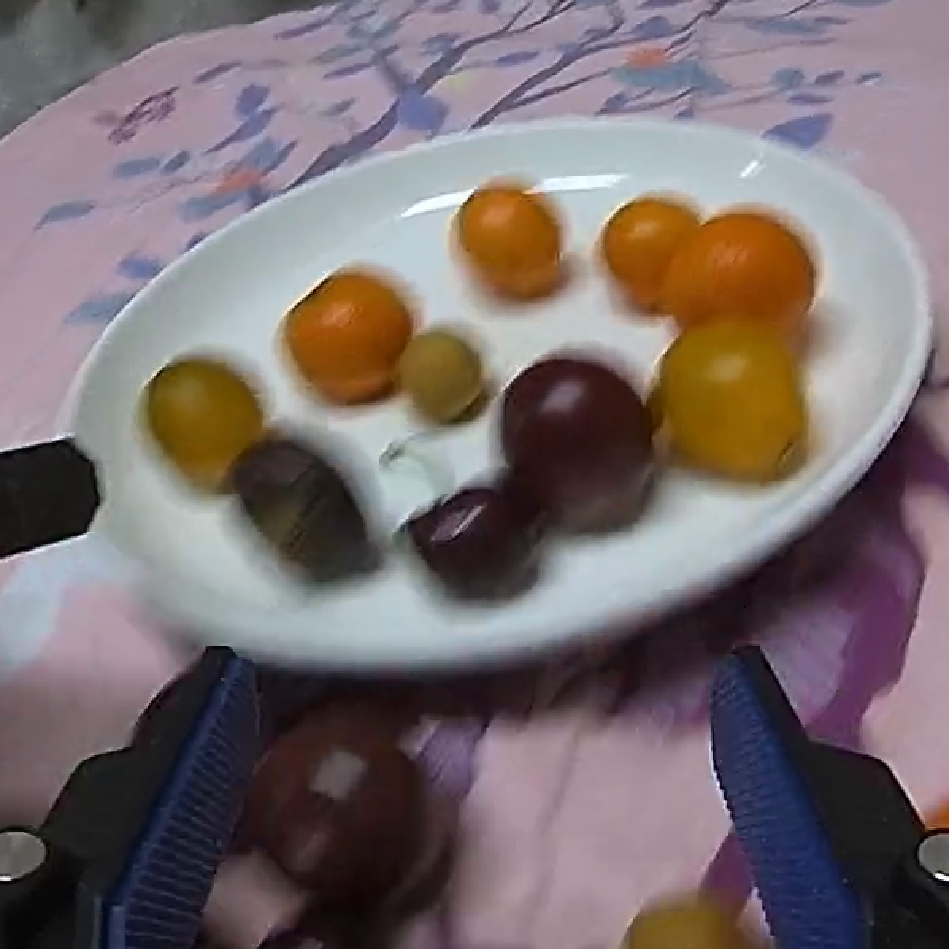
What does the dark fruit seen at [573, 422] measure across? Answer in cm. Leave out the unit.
3.6

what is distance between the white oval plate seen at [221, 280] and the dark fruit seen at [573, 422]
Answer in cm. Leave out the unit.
18.3

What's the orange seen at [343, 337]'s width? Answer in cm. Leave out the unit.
3.9

